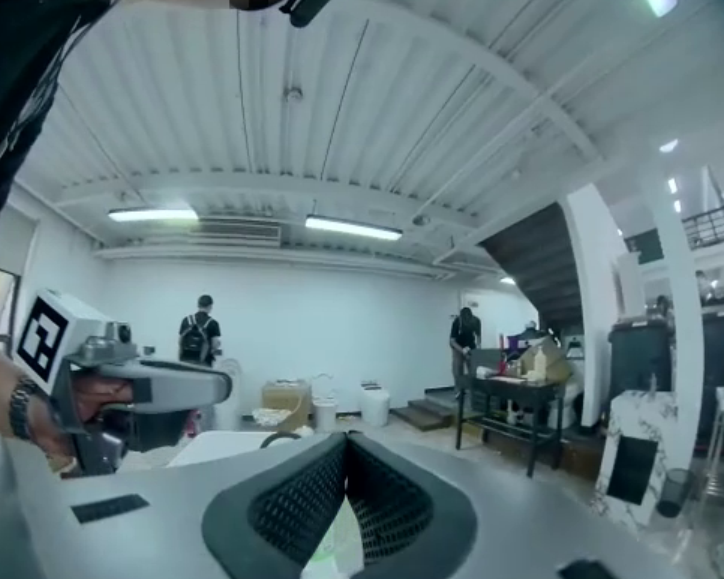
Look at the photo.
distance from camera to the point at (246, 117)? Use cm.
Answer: It's roughly 148.4 centimeters from the lens.
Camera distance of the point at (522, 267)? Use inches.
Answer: 127.7 inches.
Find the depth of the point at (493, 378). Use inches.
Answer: That's 79.2 inches.
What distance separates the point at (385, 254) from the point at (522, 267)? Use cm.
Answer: About 233.7 centimeters apart.
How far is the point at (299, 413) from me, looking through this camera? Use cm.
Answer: Approximately 230.8 centimeters.
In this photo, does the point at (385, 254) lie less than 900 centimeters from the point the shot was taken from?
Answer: yes
